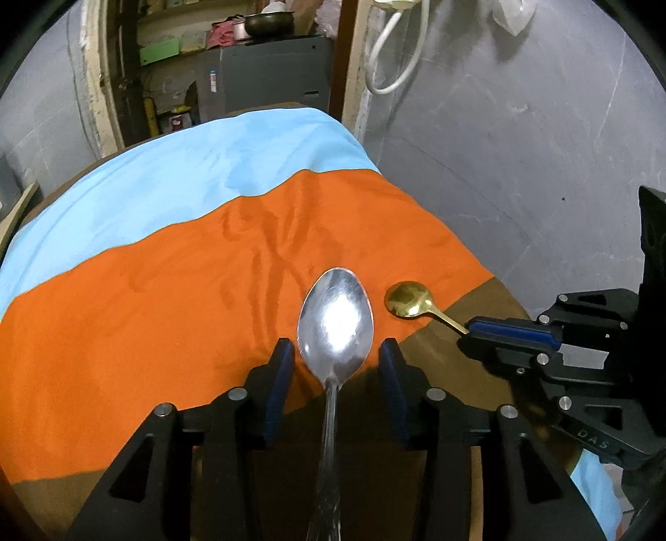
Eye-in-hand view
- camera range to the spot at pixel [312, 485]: 80 millimetres
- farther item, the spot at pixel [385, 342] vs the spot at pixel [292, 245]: the spot at pixel [292, 245]
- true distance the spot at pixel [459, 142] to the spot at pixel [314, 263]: 655 millimetres
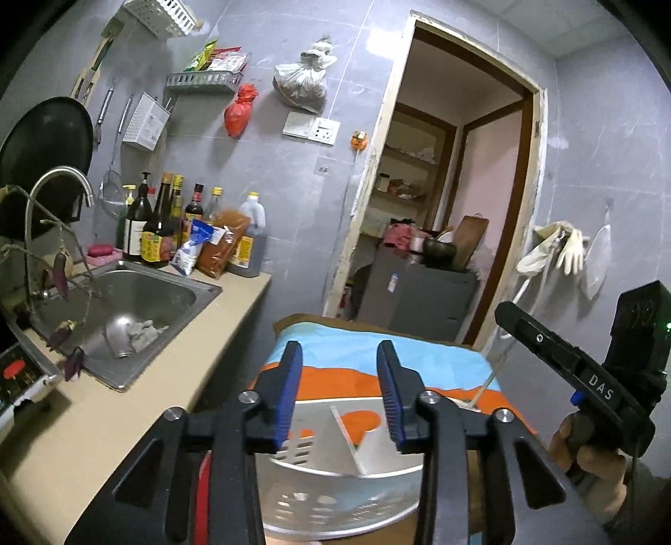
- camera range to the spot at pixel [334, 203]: 805 millimetres
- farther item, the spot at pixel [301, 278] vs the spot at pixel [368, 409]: the spot at pixel [301, 278]
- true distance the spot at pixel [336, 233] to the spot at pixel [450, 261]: 923 millimetres
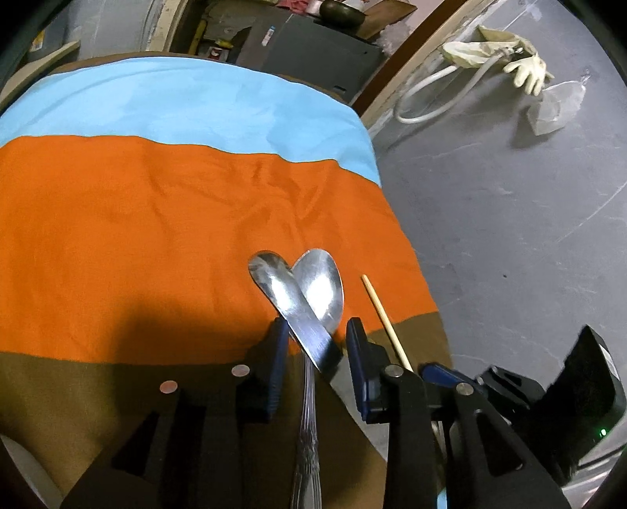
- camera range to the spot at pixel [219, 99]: 174 millimetres
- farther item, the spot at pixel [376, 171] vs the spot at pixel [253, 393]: the spot at pixel [376, 171]
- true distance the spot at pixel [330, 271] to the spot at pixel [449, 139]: 731 millimetres
